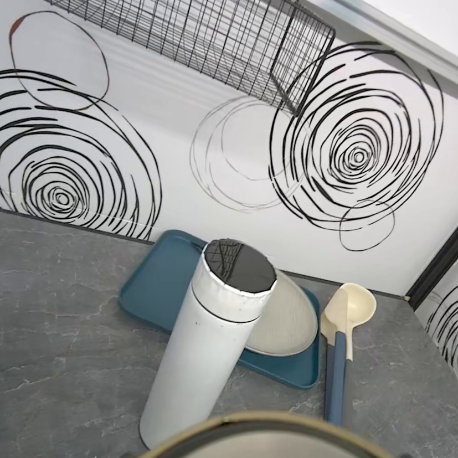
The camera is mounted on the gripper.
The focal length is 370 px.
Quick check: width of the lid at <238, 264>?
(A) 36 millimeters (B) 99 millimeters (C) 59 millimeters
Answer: C
